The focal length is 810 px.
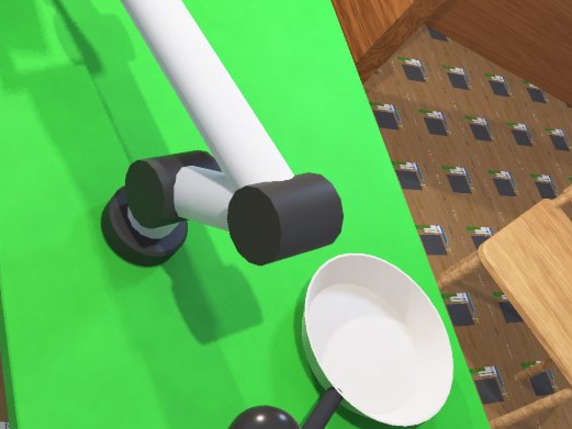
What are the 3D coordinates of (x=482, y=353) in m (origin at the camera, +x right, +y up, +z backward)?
(0.599, -0.425, -2.484)

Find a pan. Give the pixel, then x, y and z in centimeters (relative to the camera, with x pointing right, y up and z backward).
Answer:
(373, 345), at (11.9, -17.7, -110.1)

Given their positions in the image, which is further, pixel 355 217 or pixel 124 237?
pixel 355 217

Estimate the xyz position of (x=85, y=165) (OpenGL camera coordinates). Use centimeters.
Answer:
(-24.8, 6.1, -99.6)

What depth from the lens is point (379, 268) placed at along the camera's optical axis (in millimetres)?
1136

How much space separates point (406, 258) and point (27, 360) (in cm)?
60.6

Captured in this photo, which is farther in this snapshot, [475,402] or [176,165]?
[475,402]

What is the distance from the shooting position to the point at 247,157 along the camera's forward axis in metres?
0.791

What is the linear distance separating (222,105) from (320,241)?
17.1 centimetres

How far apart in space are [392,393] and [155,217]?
415 millimetres

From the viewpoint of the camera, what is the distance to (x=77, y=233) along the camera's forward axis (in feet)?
3.091

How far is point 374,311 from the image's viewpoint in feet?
3.720

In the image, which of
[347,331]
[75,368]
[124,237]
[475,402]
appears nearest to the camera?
[75,368]

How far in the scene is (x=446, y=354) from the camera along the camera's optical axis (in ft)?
3.657

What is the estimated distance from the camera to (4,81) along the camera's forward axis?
993 millimetres

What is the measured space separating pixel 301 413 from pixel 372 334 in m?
0.177

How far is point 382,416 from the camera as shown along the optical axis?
1.037 meters

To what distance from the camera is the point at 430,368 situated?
3.658 ft
